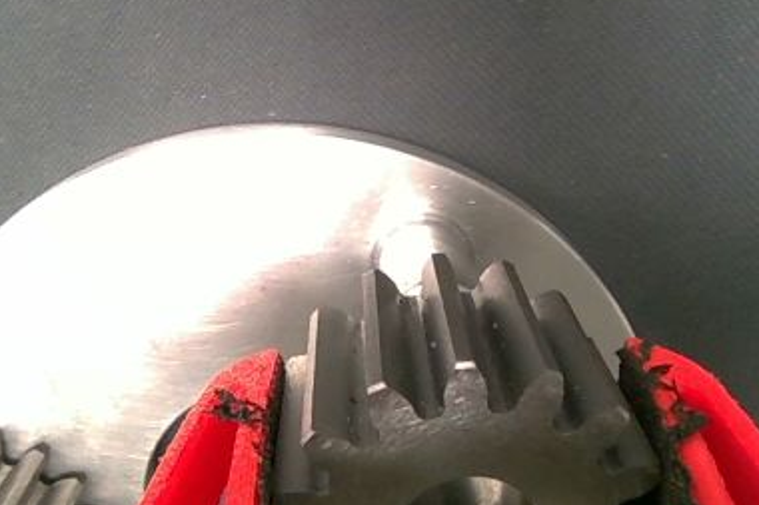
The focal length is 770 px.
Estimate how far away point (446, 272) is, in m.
0.09
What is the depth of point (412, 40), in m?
0.13
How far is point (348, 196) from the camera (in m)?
0.13
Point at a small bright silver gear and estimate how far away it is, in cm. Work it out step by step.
Pixel: (466, 452)
Opposite edges: (278, 456), (652, 456)
Apparent size = 652 - 278 = 374 px
Actual size ≈ 3.8 cm
Distance from the camera = focal length × actual size / apparent size = 770 × 3.8 / 374 = 7.8 cm
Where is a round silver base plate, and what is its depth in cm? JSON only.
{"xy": [186, 256], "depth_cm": 12.8}
